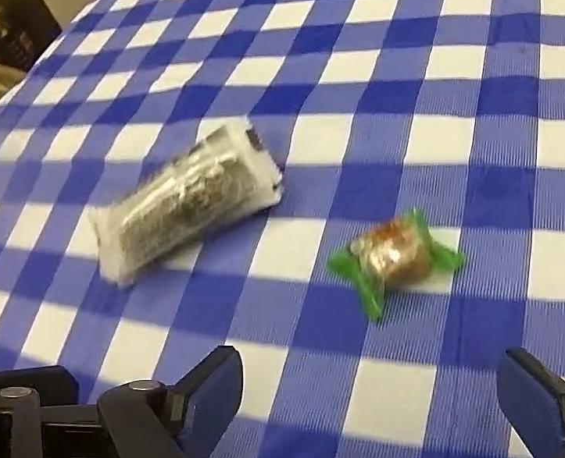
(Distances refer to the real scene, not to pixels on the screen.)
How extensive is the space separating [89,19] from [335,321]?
363mm

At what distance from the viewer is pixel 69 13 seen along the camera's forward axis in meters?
2.012

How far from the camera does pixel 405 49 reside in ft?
0.934

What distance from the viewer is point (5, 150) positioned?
36.4cm

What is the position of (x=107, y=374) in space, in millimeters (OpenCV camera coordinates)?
(-75, 61, 235)

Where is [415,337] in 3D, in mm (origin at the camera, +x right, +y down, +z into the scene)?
(45, 38, 197)

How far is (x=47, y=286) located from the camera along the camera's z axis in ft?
0.915

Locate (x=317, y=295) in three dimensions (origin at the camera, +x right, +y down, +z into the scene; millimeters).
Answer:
(13, 25, 221)

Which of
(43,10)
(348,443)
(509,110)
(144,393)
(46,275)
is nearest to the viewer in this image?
(144,393)

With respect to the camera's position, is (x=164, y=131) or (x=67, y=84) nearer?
(x=164, y=131)

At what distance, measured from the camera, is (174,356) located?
9.00 inches

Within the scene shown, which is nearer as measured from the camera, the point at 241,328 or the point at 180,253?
the point at 241,328

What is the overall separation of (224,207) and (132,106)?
12.8 cm

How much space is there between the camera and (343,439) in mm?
185

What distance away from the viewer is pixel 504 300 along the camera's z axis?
19.1cm

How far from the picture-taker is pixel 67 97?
378mm

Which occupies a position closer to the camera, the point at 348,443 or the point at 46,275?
the point at 348,443

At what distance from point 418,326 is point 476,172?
0.229ft

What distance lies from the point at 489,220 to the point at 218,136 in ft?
0.412

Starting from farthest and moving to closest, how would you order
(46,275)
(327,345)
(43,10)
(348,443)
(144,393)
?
1. (43,10)
2. (46,275)
3. (327,345)
4. (348,443)
5. (144,393)

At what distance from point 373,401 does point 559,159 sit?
0.395ft

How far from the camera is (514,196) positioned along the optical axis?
0.698ft

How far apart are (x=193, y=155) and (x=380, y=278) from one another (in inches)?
4.18
